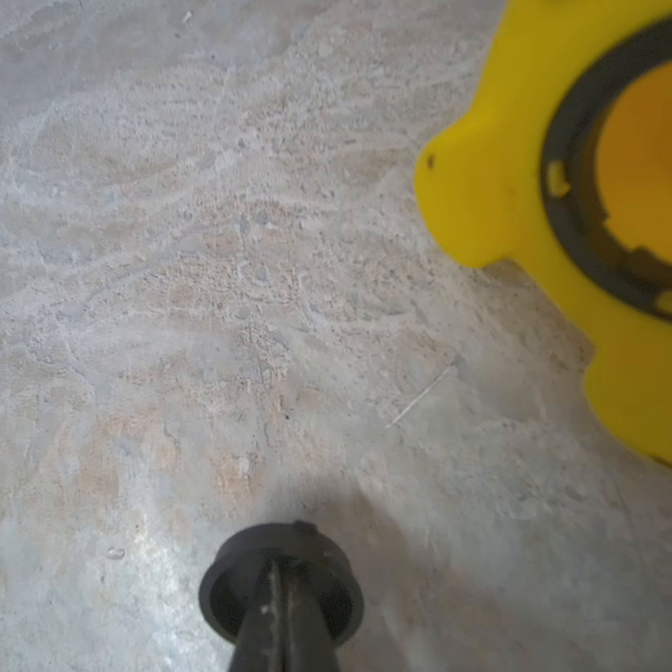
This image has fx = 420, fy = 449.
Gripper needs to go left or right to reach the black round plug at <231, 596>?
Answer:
My answer: left.
